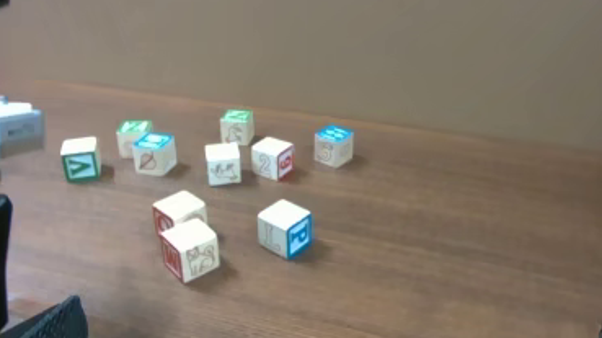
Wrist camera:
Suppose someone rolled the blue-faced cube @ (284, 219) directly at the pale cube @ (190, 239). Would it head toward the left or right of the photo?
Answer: Left
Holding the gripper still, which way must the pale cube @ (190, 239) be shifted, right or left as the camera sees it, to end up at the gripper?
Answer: Right
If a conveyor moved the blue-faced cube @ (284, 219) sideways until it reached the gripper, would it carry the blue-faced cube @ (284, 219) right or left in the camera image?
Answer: Right
